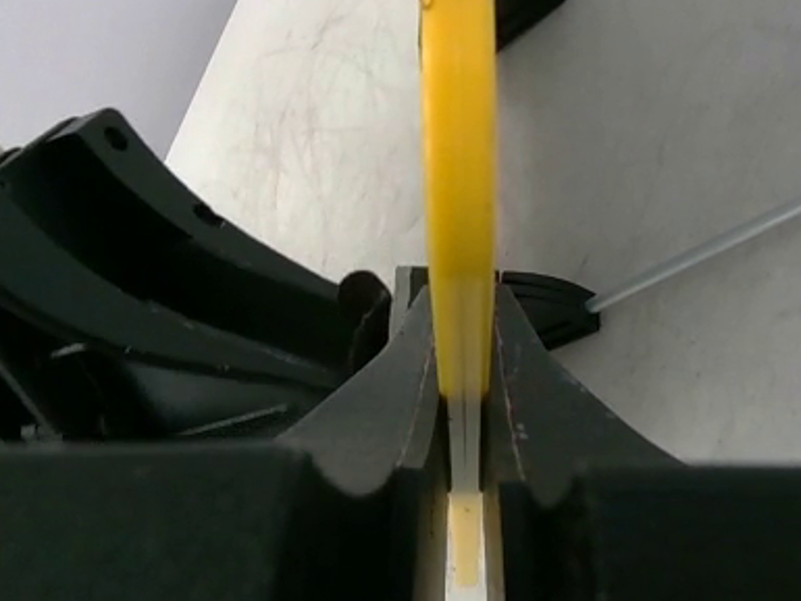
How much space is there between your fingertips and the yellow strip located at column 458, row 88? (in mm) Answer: 83 mm
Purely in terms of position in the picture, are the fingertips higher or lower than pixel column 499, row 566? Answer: higher
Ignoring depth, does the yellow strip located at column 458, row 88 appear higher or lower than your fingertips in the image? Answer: higher
